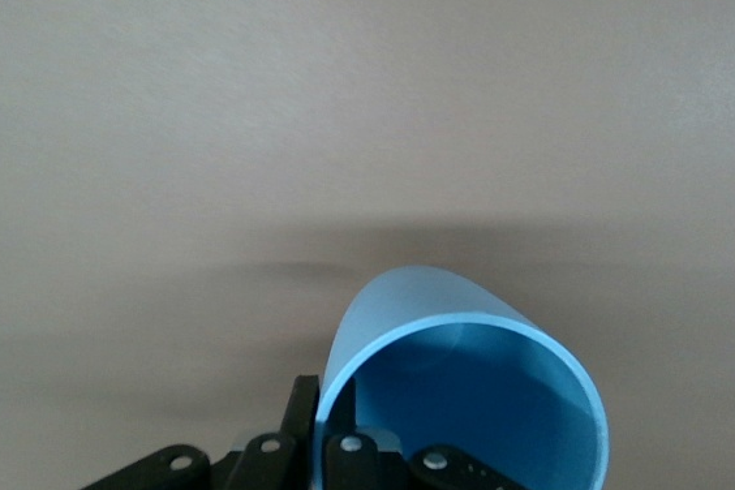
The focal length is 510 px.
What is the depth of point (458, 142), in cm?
26.5
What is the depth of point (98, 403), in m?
0.287
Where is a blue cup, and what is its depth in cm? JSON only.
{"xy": [450, 366], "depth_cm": 24.8}
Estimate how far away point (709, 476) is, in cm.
29.8
